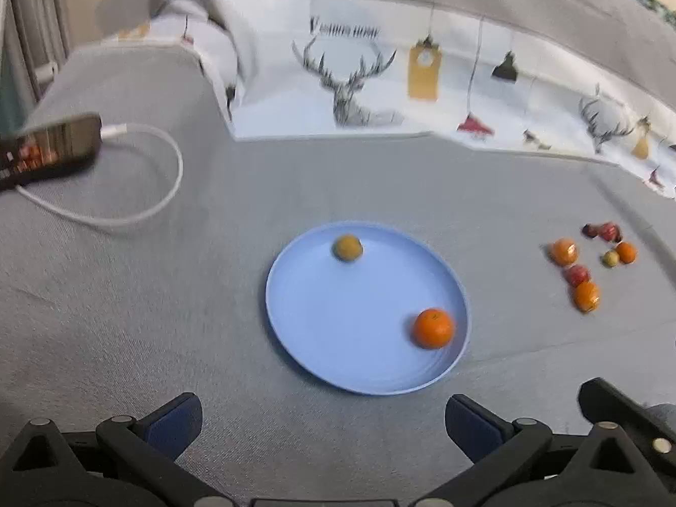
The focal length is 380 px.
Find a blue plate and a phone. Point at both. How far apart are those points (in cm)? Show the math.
Blue plate: pixel (344, 318), depth ≈ 35.0 cm
Phone: pixel (58, 150), depth ≈ 21.1 cm
Difference across the image ≈ 25.3 cm
Depth difference = 35.0 - 21.1 = 13.9 cm
Total distance = √(difference across the image² + depth difference²) = √(25.3² + 13.9²) = 28.9 cm
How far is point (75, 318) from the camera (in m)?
0.19
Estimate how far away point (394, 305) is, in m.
0.36
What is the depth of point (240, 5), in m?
0.45
